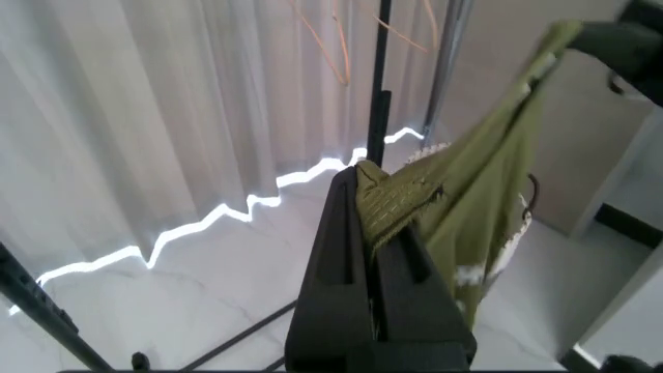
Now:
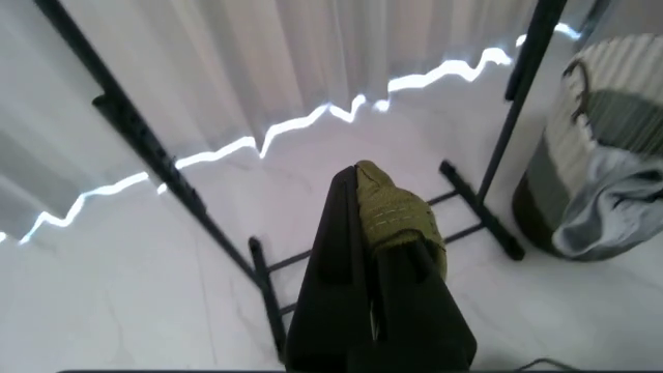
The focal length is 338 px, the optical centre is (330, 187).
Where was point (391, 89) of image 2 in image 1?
[280, 185]
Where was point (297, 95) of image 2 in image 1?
[189, 201]
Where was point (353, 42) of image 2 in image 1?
[239, 148]
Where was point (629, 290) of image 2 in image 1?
[487, 340]
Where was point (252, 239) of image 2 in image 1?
[136, 357]
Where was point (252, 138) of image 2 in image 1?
[137, 247]
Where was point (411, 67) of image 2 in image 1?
[295, 166]
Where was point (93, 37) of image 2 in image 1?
out of view
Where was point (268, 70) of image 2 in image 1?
[155, 176]
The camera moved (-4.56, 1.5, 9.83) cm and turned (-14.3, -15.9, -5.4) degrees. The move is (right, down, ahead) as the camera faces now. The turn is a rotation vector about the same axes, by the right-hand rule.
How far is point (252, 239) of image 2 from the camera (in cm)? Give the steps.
In image 1: (136, 357)
Lens distortion: small
Corrected for the turn = (136, 357) rotated by (14.3, 15.9, 5.4) degrees = (247, 238)
Parallax in x = 247 - 252 = -5 px, too small to triangulate
Depth ≈ 109.5 cm
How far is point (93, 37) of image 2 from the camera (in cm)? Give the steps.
In image 1: out of view, so can't triangulate
Depth ≈ 94.7 cm
